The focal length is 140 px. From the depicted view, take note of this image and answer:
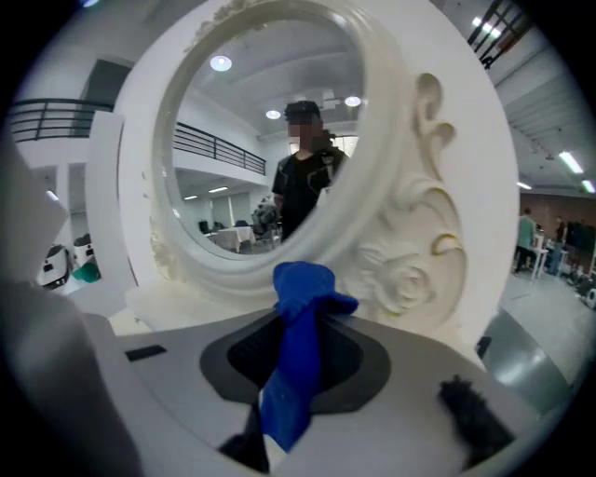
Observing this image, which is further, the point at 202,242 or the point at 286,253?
the point at 202,242

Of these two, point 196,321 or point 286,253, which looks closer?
point 286,253

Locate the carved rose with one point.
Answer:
(407, 279)

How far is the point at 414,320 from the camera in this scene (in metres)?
0.127

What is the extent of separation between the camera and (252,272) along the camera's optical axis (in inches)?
6.97

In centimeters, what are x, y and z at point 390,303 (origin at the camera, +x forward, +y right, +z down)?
(13.1, 9.9, 6.9)

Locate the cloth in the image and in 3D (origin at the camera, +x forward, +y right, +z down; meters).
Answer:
(296,359), at (0.080, -0.003, 0.082)

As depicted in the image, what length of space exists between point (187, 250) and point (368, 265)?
0.972ft

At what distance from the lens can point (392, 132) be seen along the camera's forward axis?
0.311 ft

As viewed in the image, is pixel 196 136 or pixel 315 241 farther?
pixel 196 136

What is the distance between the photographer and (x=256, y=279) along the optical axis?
0.576ft

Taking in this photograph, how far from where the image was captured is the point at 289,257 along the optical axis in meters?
0.157

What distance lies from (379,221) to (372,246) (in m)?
0.026

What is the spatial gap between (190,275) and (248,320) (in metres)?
0.271

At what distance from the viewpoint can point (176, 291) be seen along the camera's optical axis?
295mm

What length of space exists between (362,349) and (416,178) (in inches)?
5.57

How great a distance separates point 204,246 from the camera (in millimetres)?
240

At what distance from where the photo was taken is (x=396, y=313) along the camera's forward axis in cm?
13.2

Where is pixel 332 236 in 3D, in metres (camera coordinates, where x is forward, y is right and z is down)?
(0.135, 0.031, -0.004)
